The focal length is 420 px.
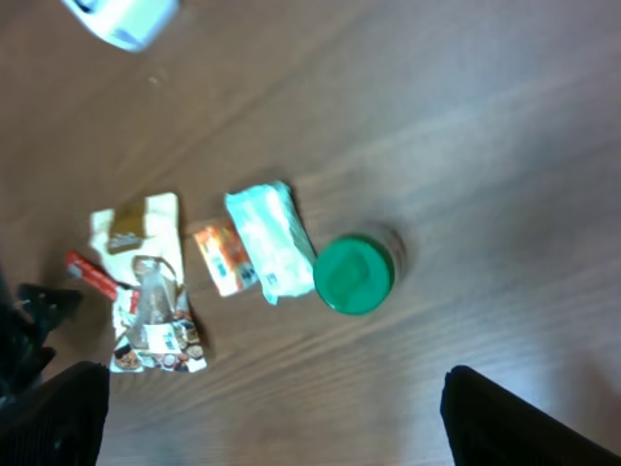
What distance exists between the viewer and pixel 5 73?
1.896ft

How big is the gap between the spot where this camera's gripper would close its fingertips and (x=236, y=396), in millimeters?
463

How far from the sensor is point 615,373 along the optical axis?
0.369 meters

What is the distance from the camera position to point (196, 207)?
49.3cm

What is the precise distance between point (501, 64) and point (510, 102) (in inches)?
1.30

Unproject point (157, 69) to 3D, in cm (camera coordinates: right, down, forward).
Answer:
(-18.2, -19.4, 48.3)

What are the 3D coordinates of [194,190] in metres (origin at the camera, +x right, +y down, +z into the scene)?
(-0.138, -0.050, 0.490)

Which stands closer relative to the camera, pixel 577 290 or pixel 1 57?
pixel 577 290

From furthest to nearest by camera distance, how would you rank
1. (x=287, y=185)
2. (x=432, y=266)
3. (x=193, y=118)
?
(x=193, y=118) → (x=287, y=185) → (x=432, y=266)

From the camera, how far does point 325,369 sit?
0.466 metres

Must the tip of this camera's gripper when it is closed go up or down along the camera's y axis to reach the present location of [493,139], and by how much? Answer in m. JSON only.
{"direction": "up", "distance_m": 0.115}

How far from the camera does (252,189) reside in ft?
1.414

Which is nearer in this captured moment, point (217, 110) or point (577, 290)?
point (577, 290)

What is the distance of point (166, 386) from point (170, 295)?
5.66 inches

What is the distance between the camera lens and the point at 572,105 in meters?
0.349

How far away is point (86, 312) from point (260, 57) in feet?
1.440

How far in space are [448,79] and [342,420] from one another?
364 mm

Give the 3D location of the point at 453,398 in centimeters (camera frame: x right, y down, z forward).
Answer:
(3.1, 3.6, 9.3)

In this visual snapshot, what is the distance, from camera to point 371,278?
34.4 cm

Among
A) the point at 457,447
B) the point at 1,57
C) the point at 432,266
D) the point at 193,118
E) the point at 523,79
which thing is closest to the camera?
the point at 457,447

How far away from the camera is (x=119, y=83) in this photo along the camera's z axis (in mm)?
506

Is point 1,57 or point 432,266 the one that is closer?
point 432,266

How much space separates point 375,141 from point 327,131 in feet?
0.162

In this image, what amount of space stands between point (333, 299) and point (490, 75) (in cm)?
23.1

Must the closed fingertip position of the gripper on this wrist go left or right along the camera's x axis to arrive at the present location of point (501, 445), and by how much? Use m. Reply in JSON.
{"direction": "right", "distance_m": 0.040}

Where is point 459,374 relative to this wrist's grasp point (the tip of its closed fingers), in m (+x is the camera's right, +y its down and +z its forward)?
(0.039, -0.005, -0.004)

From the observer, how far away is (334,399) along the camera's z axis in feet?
1.534
